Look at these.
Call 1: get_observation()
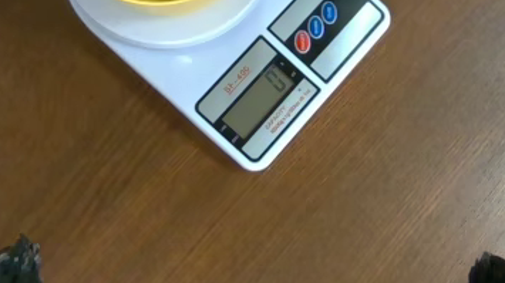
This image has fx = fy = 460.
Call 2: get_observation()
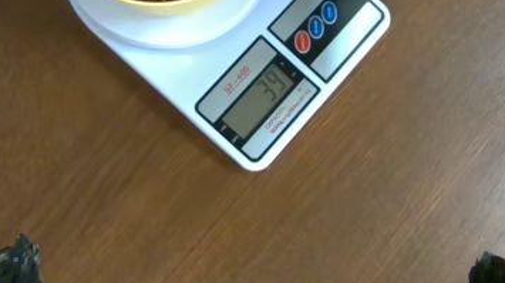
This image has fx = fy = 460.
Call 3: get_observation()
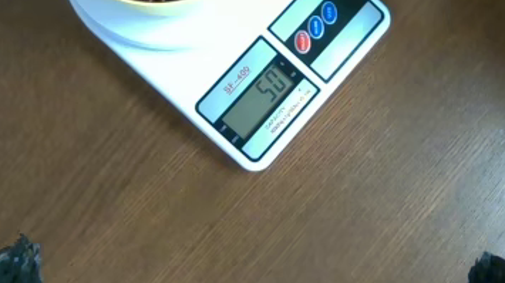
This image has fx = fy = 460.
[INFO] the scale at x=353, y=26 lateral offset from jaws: 6.5 cm right
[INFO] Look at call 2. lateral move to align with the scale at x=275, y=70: 1.0 cm right
